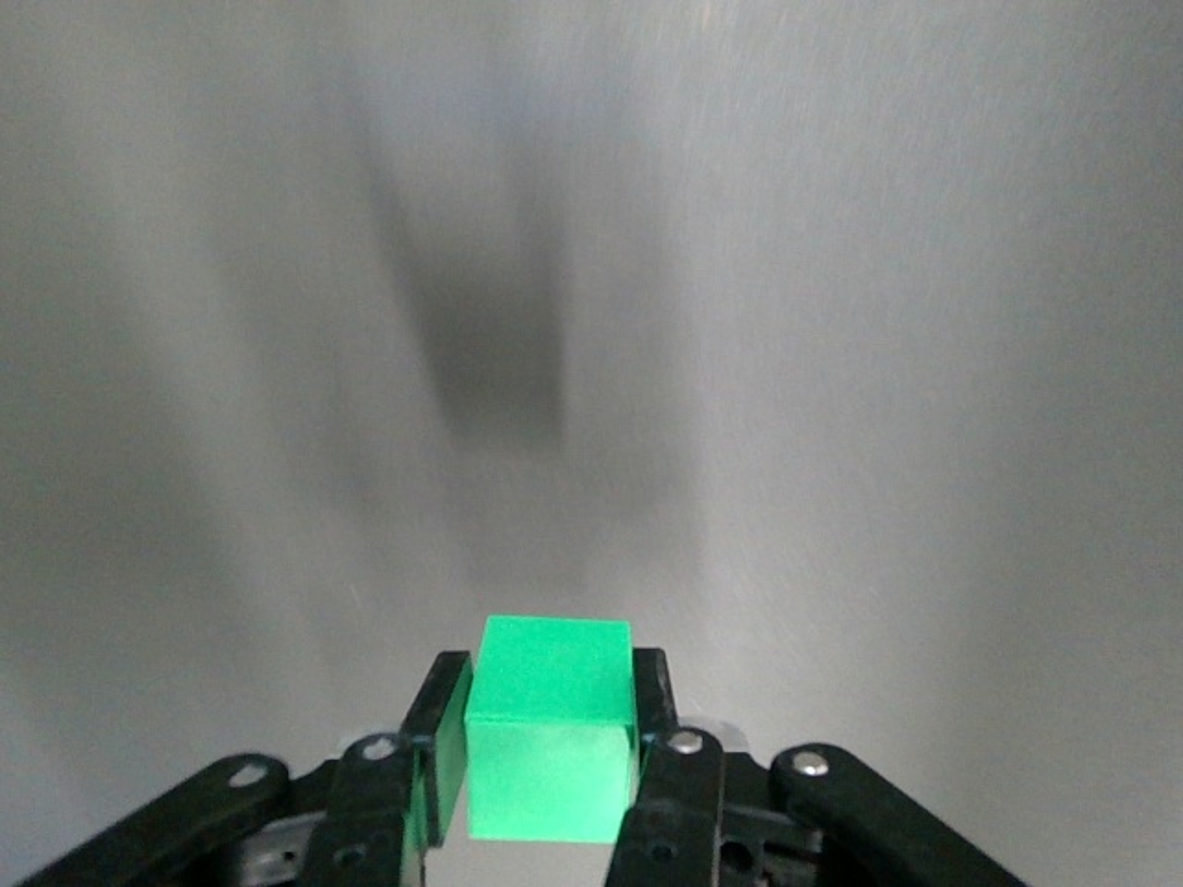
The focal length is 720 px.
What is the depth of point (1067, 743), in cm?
27.6
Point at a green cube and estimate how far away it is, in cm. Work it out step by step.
Location: (544, 730)
Edge pixels: (551, 618), (551, 841)
Apparent size = 841 - 618 = 223 px
Actual size ~ 4.6 cm
Depth = focal length * actual size / apparent size = 720 * 4.6 / 223 = 14.9 cm
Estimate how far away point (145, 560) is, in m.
0.255
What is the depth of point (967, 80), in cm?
18.3
